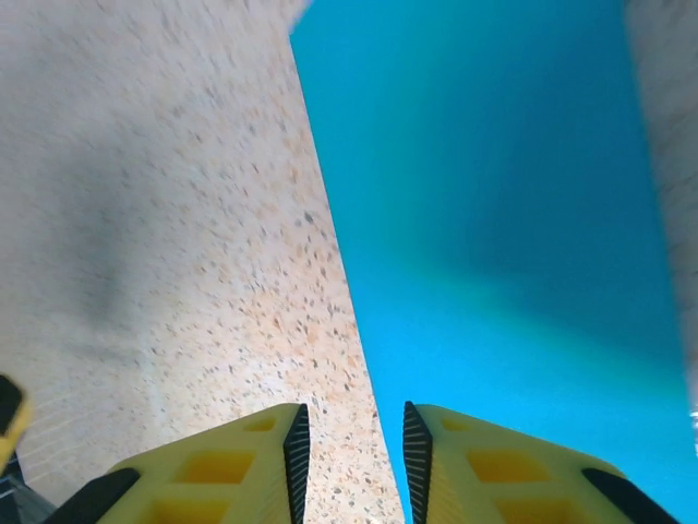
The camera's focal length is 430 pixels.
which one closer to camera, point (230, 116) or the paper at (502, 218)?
the paper at (502, 218)
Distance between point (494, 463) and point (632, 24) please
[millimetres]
About 101mm apart.
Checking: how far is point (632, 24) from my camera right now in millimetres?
Approximately 97mm.
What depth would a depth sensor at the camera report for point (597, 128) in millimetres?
Maybe 105mm.
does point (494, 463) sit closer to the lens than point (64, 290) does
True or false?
True
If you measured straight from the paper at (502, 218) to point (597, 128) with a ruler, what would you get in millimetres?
The distance is about 32mm.
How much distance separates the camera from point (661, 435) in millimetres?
That's 109mm.
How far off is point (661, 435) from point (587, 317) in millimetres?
My estimate is 35mm.
